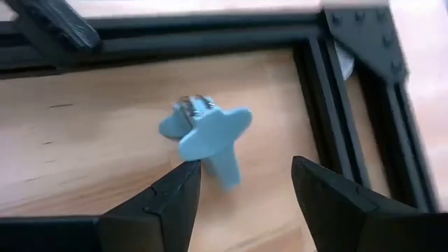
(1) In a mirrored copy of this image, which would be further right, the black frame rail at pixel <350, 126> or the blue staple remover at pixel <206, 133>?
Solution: the blue staple remover
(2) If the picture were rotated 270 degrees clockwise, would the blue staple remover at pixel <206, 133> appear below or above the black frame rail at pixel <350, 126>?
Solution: below
